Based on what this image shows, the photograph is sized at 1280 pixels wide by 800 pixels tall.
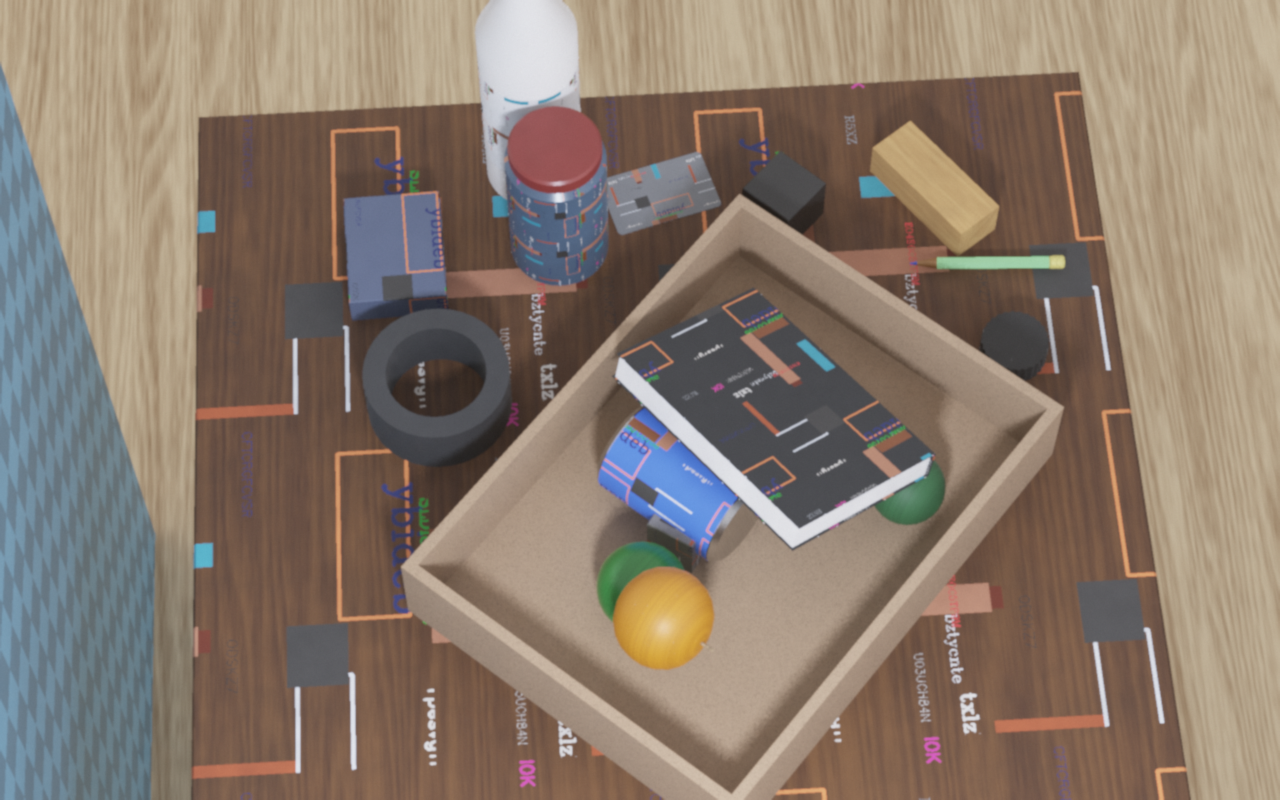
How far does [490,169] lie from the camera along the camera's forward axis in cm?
240.8

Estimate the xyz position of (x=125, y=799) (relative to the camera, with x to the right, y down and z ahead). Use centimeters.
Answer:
(-47.9, 37.2, 284.0)

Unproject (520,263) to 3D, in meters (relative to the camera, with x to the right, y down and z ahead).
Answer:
(-0.093, -0.106, 2.375)

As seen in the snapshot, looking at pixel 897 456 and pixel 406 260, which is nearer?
pixel 897 456

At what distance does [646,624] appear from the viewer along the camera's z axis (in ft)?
6.958

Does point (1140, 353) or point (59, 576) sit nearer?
point (59, 576)

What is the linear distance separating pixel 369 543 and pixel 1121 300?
48.95 inches

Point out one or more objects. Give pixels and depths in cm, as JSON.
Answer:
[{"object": "pencil", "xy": [993, 262], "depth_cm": 238.1}]

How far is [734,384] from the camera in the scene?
2230 millimetres

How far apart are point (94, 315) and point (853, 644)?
1.298 m

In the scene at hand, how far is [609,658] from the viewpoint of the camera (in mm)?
2230

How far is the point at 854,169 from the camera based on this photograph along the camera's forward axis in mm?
2434

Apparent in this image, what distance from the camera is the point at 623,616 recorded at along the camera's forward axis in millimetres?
2133

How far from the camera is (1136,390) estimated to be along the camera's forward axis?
3.219 meters

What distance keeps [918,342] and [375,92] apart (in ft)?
4.088

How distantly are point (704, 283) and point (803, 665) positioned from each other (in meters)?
0.321

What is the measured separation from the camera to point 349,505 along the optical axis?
2293 millimetres
